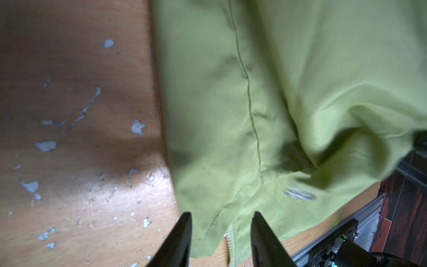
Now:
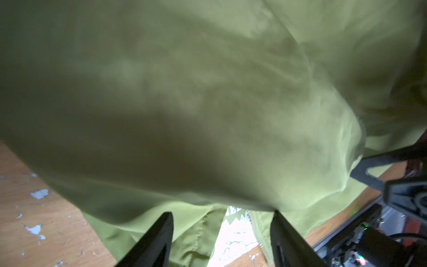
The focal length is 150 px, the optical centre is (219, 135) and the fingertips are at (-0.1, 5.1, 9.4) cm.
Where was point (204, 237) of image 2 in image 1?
[212, 229]
